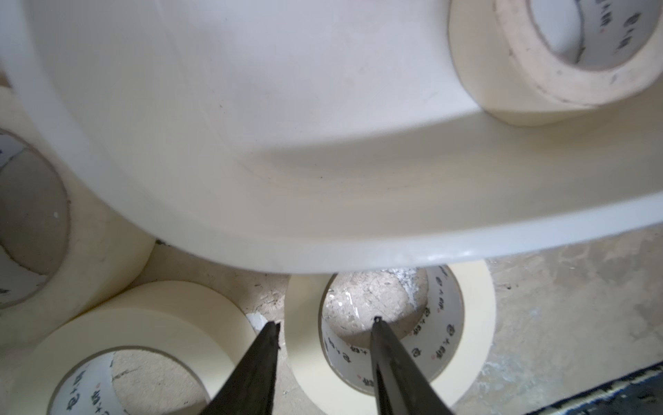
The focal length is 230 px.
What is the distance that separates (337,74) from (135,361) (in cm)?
21.4

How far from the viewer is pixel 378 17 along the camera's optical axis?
144mm

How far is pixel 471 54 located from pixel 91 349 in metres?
0.247

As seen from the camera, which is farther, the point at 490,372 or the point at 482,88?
the point at 490,372

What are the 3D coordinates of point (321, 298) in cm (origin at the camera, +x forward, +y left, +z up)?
(12.4, 0.4, -4.7)

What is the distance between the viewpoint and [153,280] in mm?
147

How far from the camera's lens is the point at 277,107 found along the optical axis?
142mm

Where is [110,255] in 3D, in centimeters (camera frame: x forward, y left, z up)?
(11.2, 10.6, -2.4)

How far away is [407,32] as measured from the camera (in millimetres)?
146

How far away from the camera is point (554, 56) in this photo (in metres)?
0.118

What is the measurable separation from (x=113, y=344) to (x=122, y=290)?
0.117 ft

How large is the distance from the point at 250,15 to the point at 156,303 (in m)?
0.160

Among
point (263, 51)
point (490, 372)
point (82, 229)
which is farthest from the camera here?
point (490, 372)

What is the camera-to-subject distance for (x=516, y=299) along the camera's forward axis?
169mm

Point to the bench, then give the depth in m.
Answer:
(573, 323), 0.174 m

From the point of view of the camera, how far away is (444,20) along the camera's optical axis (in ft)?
0.484

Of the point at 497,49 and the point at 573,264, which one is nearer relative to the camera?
the point at 497,49

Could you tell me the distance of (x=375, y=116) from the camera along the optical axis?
5.80 inches
